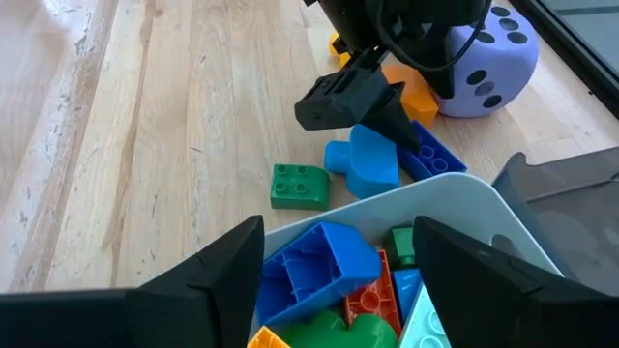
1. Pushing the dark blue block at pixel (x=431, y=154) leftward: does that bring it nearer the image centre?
yes
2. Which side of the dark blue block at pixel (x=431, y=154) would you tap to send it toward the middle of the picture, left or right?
right
